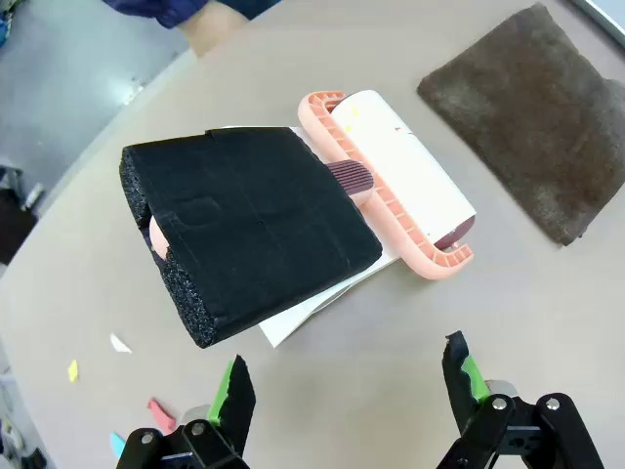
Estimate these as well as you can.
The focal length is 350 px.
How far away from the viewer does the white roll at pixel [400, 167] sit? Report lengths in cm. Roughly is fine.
I'd say 18 cm.

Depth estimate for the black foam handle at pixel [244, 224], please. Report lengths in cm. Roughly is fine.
Depth: 12 cm.

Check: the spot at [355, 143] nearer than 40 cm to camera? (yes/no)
Yes.

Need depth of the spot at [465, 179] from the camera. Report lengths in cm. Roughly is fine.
Depth: 23 cm.

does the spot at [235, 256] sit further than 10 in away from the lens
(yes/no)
No.

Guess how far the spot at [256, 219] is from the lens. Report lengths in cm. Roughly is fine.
That's 12 cm.

